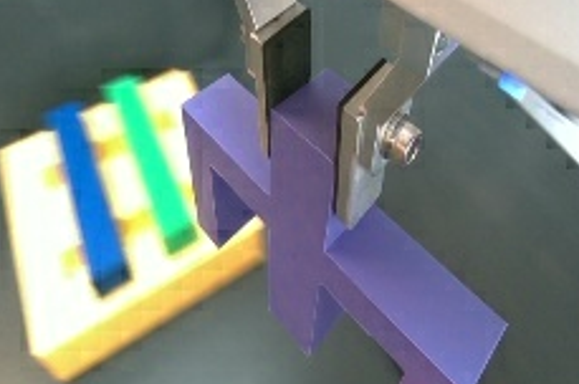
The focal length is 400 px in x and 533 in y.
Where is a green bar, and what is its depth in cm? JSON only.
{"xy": [152, 150], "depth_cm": 43.4}
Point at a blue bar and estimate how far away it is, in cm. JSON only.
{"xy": [82, 180], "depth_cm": 40.9}
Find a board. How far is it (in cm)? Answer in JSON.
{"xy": [92, 281], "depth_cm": 36.3}
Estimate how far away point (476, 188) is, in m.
0.361
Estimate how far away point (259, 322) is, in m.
0.433
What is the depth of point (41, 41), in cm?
50.5
